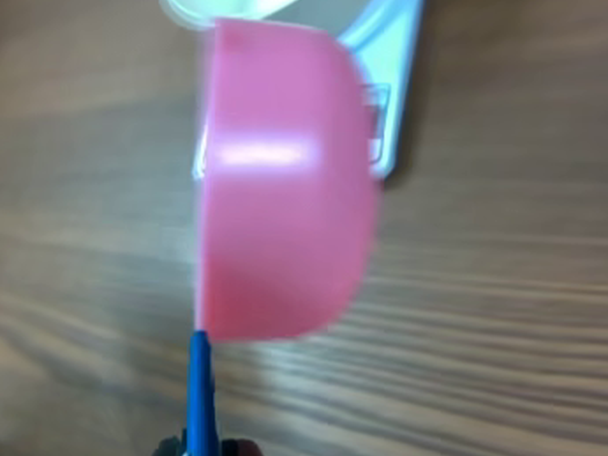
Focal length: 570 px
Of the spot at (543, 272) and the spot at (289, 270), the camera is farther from the spot at (543, 272).
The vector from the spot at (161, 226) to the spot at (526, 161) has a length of 267 mm.
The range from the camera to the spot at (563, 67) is 374 mm.
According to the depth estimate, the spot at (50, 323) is 473 mm from the camera.
